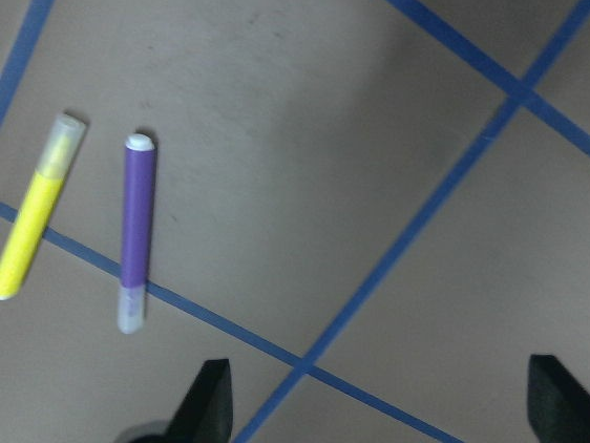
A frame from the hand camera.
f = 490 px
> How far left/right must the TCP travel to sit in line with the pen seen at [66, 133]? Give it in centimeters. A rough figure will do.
Should be 16 cm left.
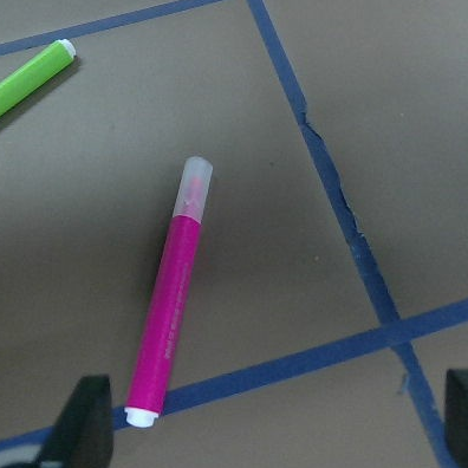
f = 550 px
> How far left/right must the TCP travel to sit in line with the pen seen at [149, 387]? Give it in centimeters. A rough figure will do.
Should be 5 cm left.
